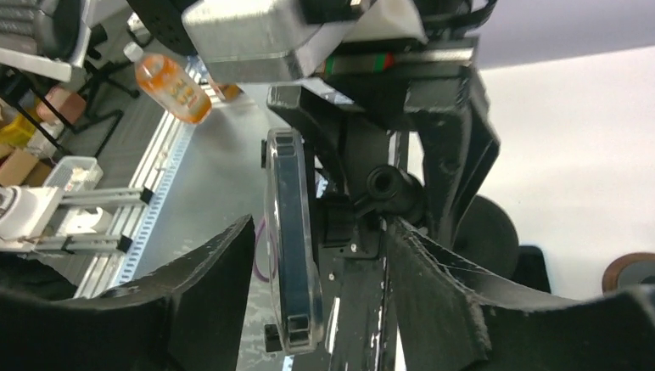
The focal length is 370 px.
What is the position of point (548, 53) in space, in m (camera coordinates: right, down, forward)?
(0.395, -0.235, 0.651)

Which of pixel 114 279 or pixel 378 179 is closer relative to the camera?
pixel 378 179

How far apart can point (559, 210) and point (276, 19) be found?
50.5 cm

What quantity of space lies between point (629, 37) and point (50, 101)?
3134 mm

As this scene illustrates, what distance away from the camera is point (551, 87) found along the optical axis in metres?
0.580

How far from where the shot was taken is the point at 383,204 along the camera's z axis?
0.187 m

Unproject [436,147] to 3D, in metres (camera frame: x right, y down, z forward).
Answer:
(0.045, -0.016, 0.153)

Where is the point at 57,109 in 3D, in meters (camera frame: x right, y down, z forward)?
(-1.911, -0.540, 2.544)

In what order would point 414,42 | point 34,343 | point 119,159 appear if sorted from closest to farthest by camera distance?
point 34,343 < point 414,42 < point 119,159

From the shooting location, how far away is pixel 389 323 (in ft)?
1.573

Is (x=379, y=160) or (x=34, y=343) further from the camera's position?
(x=379, y=160)

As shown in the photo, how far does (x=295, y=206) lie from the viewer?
141 millimetres

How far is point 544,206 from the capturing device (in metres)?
0.489

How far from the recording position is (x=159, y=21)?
0.338 m

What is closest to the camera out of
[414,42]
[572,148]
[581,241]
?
[414,42]

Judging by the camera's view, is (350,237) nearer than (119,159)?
Yes

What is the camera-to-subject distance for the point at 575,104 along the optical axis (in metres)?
0.550

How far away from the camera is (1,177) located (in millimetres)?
2186

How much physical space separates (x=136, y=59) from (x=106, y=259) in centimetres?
39.6

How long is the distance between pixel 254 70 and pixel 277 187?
48mm

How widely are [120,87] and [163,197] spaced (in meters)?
2.331

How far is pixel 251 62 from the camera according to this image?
10.7 cm

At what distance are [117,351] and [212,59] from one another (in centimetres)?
8.7
